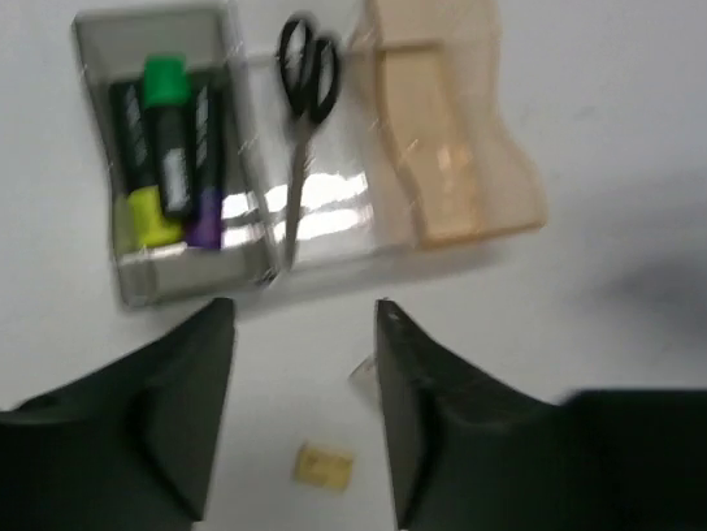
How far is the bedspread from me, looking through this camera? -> not found
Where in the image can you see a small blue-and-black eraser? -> not in this picture
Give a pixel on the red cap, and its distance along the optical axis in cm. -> no red cap visible
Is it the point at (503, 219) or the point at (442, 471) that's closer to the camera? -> the point at (442, 471)
